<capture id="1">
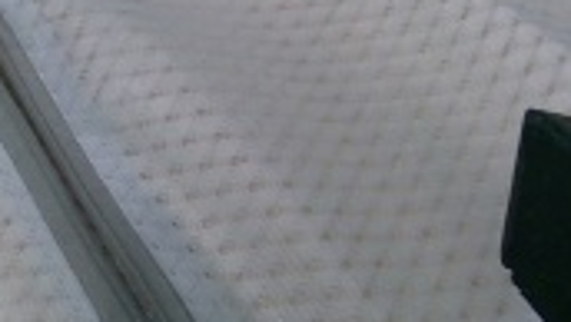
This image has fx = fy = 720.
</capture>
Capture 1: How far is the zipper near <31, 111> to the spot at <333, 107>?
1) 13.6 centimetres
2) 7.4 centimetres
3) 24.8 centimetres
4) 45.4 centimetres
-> 2
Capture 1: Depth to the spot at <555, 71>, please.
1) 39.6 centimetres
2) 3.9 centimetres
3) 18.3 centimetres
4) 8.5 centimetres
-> 3
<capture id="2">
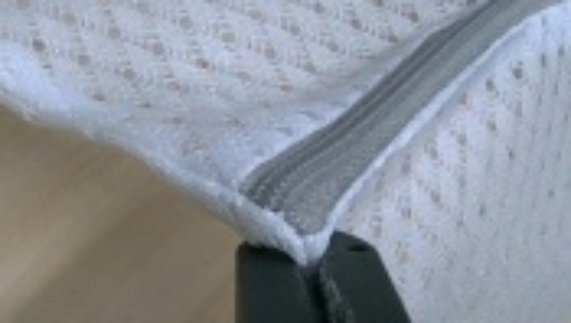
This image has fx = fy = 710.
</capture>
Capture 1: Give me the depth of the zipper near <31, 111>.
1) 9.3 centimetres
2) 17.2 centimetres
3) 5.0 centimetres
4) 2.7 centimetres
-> 2
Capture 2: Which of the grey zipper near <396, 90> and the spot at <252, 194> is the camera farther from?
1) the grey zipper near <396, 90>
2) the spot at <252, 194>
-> 1
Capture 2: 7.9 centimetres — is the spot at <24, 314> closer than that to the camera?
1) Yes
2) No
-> 2
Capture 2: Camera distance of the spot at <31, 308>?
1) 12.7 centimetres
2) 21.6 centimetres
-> 1
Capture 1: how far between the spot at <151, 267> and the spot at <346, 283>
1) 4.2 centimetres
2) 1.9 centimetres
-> 1
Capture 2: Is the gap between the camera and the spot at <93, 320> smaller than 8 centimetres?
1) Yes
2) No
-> 2
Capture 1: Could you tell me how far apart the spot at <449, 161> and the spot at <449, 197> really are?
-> 0.9 centimetres
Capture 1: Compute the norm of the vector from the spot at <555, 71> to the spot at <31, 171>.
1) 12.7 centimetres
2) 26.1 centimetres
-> 1
